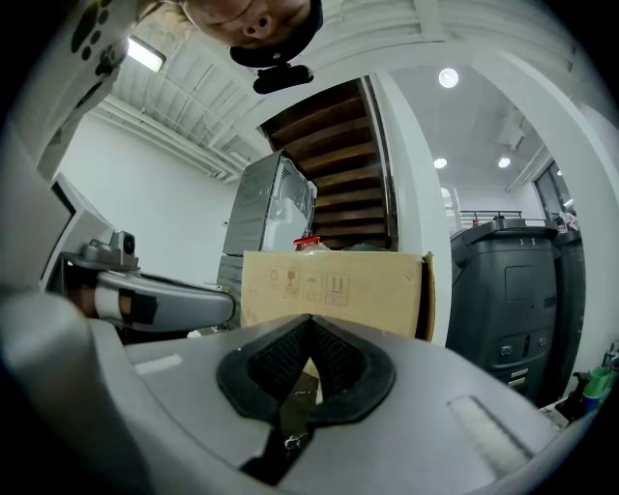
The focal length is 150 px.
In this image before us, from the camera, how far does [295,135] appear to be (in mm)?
1529

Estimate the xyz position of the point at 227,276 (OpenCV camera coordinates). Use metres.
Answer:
(-0.611, 0.233, 0.950)

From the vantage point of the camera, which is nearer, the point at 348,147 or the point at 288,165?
the point at 288,165

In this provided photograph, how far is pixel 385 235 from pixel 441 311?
1855 millimetres

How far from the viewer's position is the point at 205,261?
7.041 ft

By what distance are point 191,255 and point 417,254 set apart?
108.41 inches

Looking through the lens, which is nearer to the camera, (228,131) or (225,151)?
(228,131)

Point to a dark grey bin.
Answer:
(522, 290)

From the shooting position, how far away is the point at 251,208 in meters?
0.971

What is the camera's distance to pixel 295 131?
1.468 m

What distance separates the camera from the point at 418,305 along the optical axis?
0.747 ft

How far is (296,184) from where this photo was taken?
1.123 m

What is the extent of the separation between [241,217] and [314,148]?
1.211 meters

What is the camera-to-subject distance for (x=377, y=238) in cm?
214.2

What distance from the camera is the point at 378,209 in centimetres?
182.1

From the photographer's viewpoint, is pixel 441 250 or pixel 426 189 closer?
pixel 441 250

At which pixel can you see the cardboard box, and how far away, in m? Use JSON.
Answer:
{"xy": [329, 290], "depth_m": 0.301}

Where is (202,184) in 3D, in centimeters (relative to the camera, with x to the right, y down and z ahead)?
(-189.3, -102.6, 205.6)

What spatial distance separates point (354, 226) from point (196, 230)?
2551 mm
